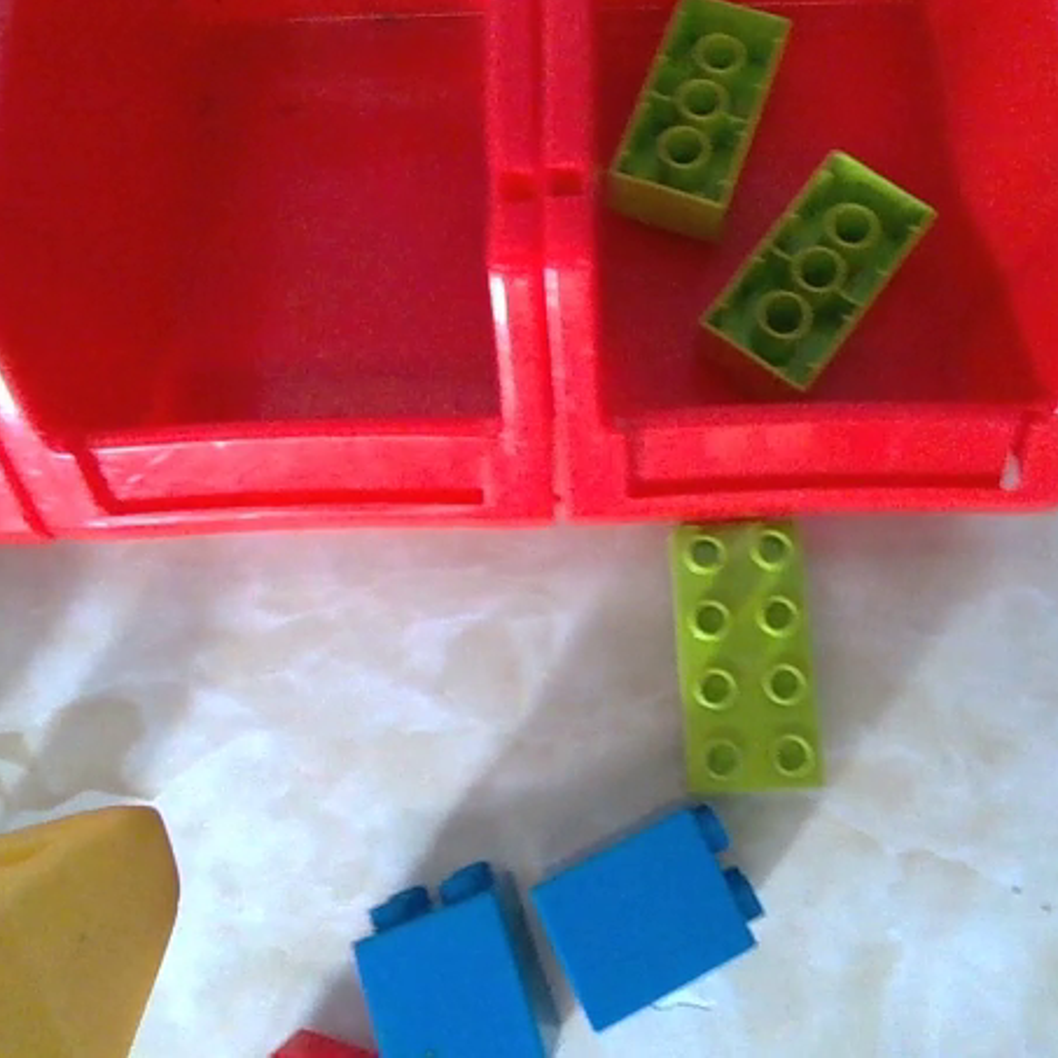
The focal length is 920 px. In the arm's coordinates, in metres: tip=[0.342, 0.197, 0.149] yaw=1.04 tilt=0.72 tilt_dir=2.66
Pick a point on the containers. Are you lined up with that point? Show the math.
Containers: pixel (529, 440)
Where the gripper would land if it went straight down: (643, 799)
Error right in the picture ≈ -0.024 m
Error up in the picture ≈ 0.077 m
Picture right, in the arm's axes = (cos(yaw), sin(yaw)) = (cos(1.04), sin(1.04)) = (0.506, 0.862)
Picture up, in the arm's axes = (-sin(yaw), cos(yaw)) = (-0.862, 0.506)
Move = error right * picture right + error up * picture up = -0.024 * (0.506, 0.862) + 0.077 * (-0.862, 0.506) = (-0.079, 0.018) m
Target = tip + move = (0.342, 0.197) + (-0.079, 0.018) = (0.263, 0.215) m
Distance to move = sqrt((-0.079)^2 + 0.018^2) = 0.081 m
Lined up (within 0.02 m)? 0.081 >= 0.02, so no
